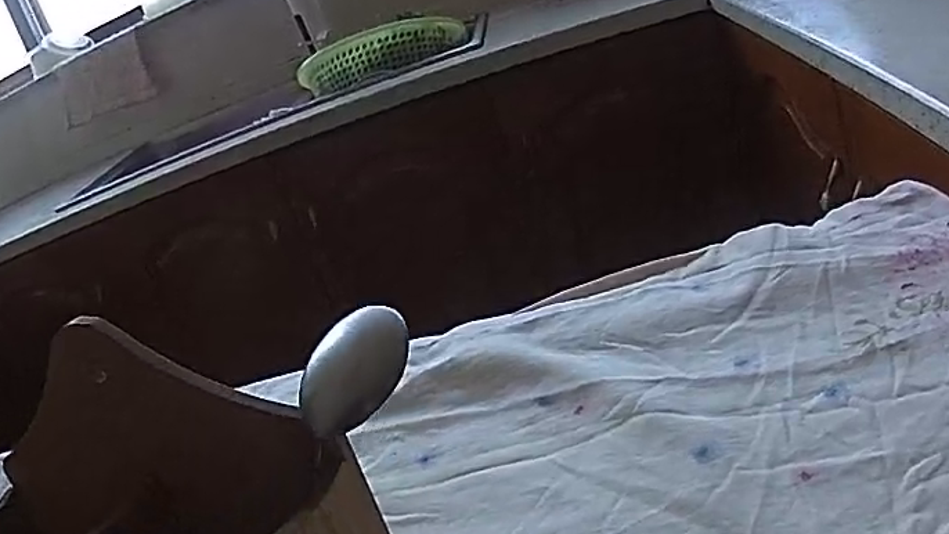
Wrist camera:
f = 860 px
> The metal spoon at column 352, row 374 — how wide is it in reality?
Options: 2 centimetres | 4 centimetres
2 centimetres
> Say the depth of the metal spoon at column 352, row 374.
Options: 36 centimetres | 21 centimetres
21 centimetres
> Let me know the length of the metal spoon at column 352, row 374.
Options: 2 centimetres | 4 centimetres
4 centimetres
